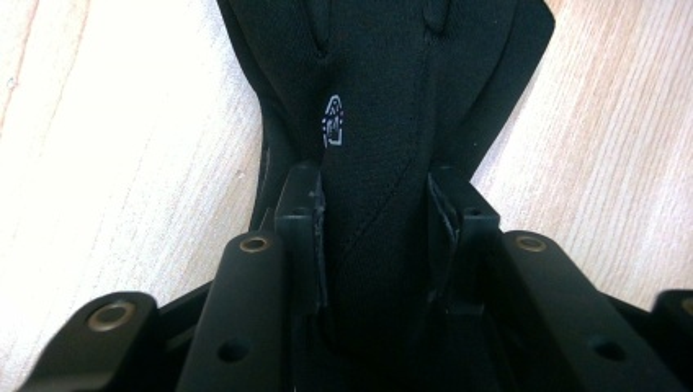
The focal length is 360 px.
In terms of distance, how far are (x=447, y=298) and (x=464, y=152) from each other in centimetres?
4.2

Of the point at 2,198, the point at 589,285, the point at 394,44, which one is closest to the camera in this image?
the point at 589,285

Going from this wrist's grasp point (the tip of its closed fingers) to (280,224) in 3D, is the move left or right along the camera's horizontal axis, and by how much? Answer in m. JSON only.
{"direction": "left", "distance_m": 0.024}

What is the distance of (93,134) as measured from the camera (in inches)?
4.36

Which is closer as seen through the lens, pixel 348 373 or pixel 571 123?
pixel 348 373

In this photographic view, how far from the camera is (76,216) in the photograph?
4.29 inches

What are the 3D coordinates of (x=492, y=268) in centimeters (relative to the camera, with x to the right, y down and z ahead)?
(3.0, 1.5, 7.4)

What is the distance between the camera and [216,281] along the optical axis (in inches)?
2.50

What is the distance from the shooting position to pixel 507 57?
0.097 metres

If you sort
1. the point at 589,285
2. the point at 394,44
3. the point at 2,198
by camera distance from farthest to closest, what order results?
the point at 2,198 > the point at 394,44 > the point at 589,285

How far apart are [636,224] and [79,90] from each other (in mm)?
192

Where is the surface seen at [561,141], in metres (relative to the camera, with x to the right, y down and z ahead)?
(0.075, -0.019, 0.123)

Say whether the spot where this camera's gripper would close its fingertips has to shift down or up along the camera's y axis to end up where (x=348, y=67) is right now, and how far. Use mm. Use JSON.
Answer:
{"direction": "up", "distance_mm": 34}

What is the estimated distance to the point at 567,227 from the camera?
121mm

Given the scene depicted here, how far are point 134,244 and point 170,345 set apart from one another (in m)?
0.058

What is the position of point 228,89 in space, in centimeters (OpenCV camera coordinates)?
(-3.9, -3.5, 11.5)

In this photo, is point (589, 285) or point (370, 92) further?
point (370, 92)

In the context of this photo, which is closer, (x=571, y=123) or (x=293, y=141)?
(x=293, y=141)

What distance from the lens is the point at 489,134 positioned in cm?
10.2

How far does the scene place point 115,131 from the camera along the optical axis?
0.366ft

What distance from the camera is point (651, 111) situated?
12.6cm

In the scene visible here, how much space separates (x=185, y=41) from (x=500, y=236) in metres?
0.111

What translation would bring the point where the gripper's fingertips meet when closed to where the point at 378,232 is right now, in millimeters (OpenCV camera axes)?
(-2, 7, -22)

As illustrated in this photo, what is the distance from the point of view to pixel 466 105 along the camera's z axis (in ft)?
0.319

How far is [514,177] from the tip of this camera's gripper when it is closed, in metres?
0.049

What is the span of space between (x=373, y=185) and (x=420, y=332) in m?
0.042

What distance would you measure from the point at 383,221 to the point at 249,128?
0.183ft
